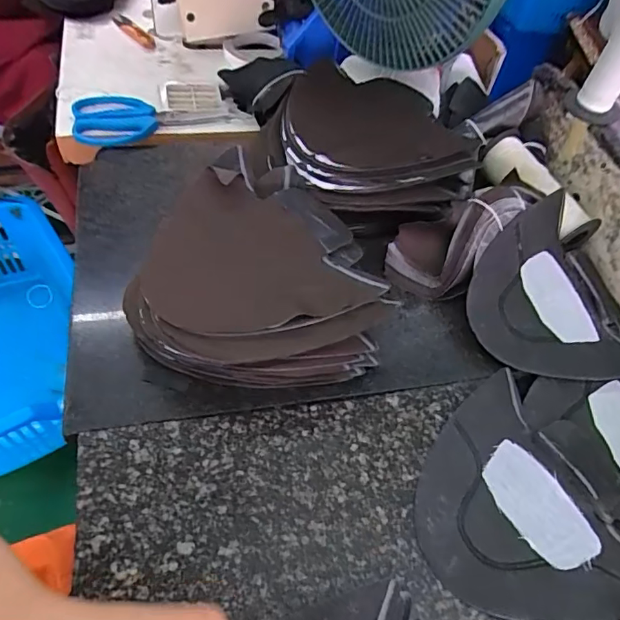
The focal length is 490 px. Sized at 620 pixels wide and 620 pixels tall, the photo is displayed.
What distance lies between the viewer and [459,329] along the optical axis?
0.45m

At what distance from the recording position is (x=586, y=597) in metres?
0.30

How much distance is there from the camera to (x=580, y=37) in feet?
5.63

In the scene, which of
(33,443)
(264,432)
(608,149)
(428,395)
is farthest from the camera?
(33,443)

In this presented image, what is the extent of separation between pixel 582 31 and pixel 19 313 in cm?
186.2

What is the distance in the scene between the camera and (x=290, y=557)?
302 millimetres

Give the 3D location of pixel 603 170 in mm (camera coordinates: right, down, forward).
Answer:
(317, -144, 551)

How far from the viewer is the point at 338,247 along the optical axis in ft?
1.41

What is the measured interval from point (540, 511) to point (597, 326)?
21.0 cm

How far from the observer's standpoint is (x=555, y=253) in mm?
490

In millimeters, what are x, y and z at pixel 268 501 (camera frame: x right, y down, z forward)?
(-29, 136, 326)

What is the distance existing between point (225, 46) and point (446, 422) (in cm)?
71.8

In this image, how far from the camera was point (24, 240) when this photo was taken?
3.613ft

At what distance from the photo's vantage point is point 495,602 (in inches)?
11.68

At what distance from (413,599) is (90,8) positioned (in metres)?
0.97

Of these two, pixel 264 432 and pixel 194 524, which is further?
pixel 264 432

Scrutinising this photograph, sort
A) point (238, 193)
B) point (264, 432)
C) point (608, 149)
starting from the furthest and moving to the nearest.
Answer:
point (608, 149) > point (238, 193) > point (264, 432)

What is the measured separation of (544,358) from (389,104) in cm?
33.3

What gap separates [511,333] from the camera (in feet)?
1.45

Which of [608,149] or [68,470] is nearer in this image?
[608,149]

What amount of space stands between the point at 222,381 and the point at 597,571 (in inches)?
11.98

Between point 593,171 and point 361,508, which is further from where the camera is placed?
point 593,171

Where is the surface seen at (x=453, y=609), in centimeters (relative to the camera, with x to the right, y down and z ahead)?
(9.4, 19.6, 29.2)
